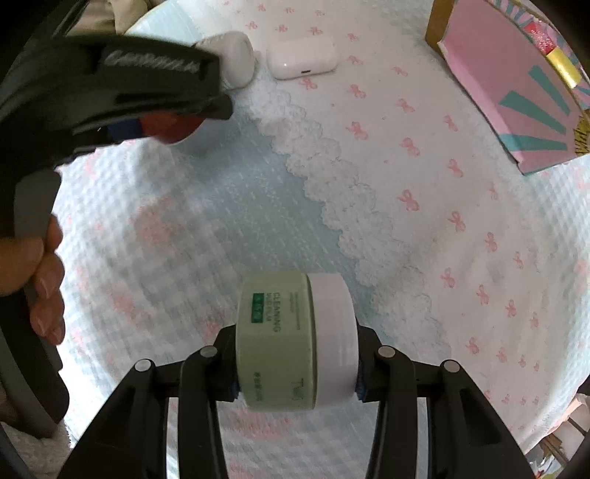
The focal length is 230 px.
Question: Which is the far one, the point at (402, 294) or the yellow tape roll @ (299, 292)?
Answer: I can't answer that: there isn't a yellow tape roll in the photo.

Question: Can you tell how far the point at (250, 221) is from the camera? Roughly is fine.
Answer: Roughly 142 millimetres

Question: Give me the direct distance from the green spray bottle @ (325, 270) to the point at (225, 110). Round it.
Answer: I can't see the green spray bottle here.

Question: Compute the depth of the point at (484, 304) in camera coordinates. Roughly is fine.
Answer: Roughly 114 millimetres

